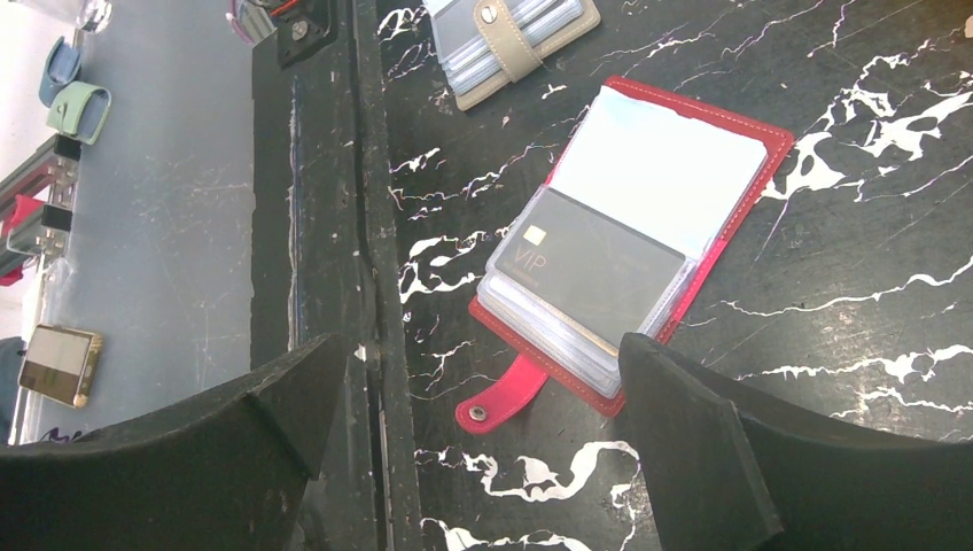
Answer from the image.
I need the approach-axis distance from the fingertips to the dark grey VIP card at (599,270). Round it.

Roughly 8 cm.

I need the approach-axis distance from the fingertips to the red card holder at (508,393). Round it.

Roughly 4 cm.

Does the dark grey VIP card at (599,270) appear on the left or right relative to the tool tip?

Right, judging by the image.

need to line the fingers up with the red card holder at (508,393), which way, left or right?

Right for the red card holder at (508,393).

